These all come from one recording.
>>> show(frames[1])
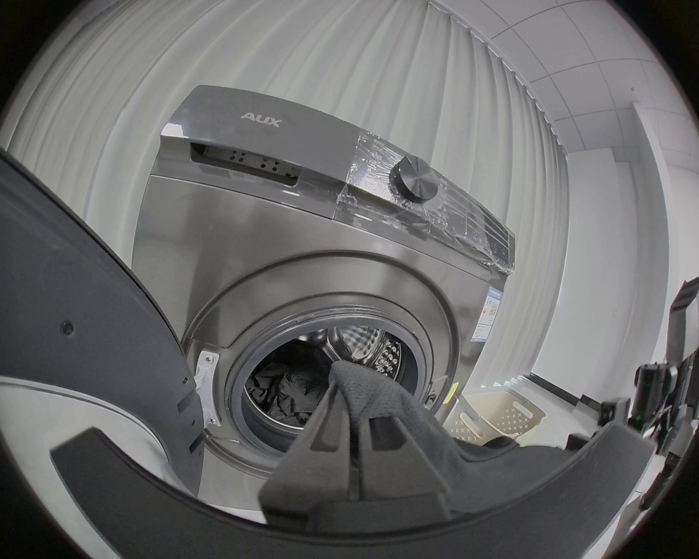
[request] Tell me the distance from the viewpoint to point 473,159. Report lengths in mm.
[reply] 726
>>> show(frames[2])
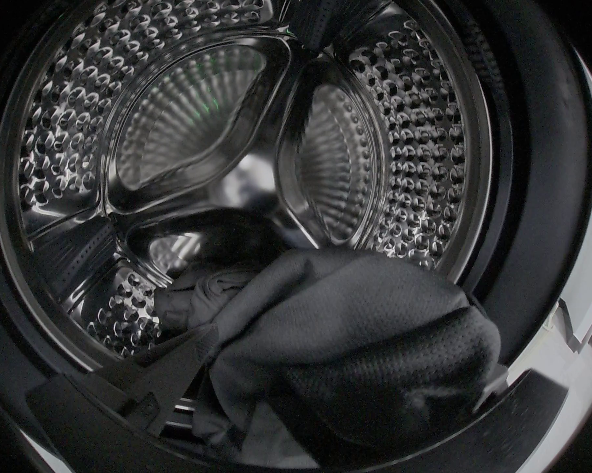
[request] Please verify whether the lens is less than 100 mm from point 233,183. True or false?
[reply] false
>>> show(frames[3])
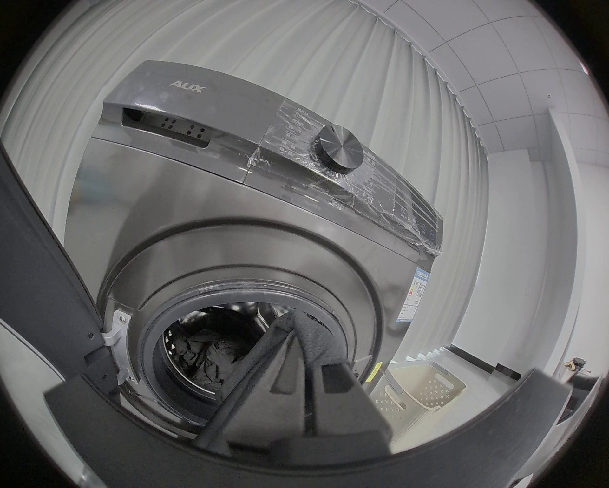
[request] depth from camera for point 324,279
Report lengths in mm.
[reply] 202
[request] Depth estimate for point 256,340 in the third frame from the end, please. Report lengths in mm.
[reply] 197
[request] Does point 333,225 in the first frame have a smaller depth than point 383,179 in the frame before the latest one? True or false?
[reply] true
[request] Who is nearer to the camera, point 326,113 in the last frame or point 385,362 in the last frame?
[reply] point 385,362 in the last frame
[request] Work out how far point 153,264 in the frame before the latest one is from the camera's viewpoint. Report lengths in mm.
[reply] 238
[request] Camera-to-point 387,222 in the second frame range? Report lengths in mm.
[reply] 288
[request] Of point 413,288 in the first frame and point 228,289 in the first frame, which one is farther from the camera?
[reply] point 413,288 in the first frame
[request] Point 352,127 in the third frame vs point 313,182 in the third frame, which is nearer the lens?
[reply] point 313,182 in the third frame
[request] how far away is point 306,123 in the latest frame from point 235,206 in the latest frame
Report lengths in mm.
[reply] 124
